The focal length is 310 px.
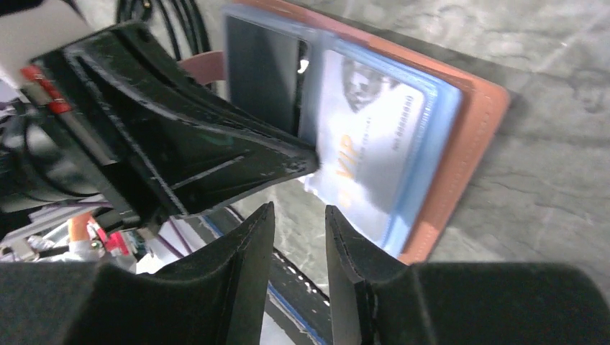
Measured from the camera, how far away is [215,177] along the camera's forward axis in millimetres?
178

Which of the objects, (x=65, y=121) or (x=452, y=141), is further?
(x=65, y=121)

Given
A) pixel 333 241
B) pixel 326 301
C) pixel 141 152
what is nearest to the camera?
pixel 333 241

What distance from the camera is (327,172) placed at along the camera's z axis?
0.573ft

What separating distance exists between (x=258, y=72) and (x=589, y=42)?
0.461ft

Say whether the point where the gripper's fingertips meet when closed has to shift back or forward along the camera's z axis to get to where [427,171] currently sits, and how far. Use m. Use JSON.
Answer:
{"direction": "back", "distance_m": 0.026}

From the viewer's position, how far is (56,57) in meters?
0.126

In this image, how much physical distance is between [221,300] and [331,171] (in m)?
0.117

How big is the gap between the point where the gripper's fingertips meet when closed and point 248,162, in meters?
0.044

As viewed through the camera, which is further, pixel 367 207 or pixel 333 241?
pixel 367 207

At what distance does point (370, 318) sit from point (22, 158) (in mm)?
195

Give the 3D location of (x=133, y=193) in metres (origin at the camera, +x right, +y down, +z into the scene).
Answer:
(-0.093, 0.012, 0.163)

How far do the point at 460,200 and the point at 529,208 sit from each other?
0.082ft

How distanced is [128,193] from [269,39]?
0.108 metres

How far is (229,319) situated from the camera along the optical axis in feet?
0.225

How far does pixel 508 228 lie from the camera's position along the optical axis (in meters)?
0.121

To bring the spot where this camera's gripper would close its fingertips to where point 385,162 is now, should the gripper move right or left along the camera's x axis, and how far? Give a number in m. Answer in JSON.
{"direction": "right", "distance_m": 0.039}

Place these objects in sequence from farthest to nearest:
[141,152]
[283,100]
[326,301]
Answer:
[326,301] → [283,100] → [141,152]

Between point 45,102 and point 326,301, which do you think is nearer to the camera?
point 45,102

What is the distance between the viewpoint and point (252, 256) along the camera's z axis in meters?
0.092

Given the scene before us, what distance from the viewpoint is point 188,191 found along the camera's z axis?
6.95 inches

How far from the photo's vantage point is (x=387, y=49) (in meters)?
0.126

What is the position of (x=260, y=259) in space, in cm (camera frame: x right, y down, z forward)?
(-1.7, 3.0, 10.7)

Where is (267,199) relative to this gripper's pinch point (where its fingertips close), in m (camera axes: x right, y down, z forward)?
(-0.031, 0.005, 0.113)

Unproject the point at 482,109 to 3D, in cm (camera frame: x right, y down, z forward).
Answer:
(5.7, -2.1, 10.4)

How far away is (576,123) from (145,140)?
0.568 feet

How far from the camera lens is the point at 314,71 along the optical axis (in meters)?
0.152
